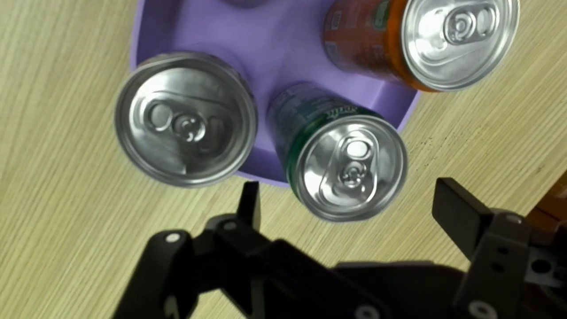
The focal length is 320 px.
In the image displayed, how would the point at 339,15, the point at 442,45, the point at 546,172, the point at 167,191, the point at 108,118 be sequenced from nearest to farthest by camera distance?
the point at 442,45
the point at 339,15
the point at 108,118
the point at 167,191
the point at 546,172

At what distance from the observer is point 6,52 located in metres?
0.20

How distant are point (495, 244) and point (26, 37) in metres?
0.27

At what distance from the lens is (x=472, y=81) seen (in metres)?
0.14

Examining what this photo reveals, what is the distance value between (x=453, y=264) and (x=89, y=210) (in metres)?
0.34

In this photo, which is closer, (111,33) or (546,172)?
(111,33)

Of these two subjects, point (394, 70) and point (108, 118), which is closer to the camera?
point (394, 70)

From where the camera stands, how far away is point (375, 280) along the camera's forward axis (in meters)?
0.09

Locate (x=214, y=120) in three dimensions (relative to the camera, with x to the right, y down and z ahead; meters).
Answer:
(-0.028, -0.015, 0.127)

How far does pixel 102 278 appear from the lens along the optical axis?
0.27 meters

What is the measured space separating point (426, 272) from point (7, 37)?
0.853 ft

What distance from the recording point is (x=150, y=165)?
12.7cm

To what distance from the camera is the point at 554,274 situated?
11.3 centimetres

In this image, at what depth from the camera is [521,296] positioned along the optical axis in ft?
0.25

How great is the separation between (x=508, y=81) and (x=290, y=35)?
18.8 centimetres

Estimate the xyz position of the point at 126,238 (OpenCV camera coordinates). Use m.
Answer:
(-0.128, 0.063, 0.261)

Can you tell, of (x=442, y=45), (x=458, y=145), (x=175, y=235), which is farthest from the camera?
(x=458, y=145)

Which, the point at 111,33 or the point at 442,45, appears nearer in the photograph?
the point at 442,45

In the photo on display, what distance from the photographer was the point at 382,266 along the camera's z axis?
99 millimetres

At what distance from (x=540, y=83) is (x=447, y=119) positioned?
86mm

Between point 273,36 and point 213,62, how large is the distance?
117 mm

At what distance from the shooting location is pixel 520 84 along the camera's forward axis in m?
0.27

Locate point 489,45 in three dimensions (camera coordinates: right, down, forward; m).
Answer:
(0.087, -0.048, 0.138)
